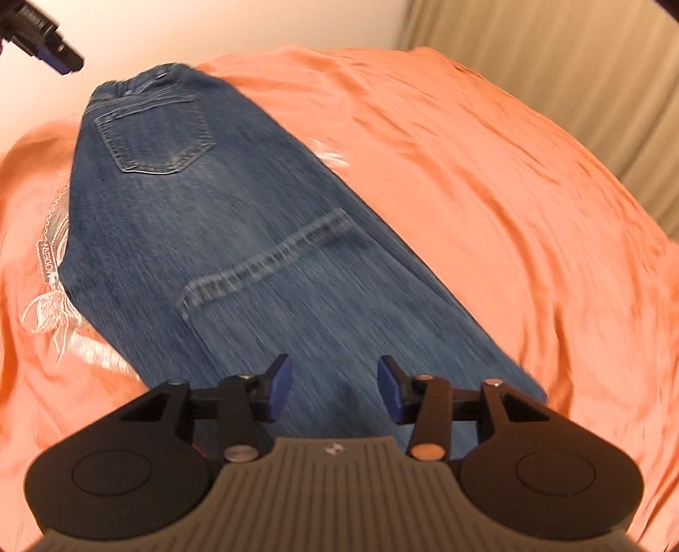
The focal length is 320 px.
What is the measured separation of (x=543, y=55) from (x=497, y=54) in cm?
22.1

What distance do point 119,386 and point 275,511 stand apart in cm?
19.0

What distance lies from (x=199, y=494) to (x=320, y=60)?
60.6 centimetres

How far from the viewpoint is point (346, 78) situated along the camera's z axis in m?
0.444

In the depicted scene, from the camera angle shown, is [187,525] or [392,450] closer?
[187,525]

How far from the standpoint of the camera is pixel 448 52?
112.5cm

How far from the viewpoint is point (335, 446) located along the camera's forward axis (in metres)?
0.059

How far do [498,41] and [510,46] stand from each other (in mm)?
60

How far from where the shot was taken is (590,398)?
0.236 meters

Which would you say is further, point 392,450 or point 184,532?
point 392,450

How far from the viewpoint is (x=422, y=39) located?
1.152 metres

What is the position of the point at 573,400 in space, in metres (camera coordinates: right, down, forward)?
(0.223, 0.106, 0.227)

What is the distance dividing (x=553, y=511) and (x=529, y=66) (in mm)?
1580

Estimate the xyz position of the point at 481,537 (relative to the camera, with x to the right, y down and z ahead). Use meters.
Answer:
(0.021, 0.038, 0.033)

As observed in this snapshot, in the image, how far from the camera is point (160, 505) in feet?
0.125

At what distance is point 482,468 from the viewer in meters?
0.050

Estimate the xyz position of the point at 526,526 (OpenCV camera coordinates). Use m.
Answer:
(0.030, 0.038, 0.033)

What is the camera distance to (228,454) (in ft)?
0.182

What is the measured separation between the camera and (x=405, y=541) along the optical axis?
35 mm

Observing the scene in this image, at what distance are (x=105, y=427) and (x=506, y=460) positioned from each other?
3.56 inches

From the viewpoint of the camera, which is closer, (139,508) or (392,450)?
(139,508)
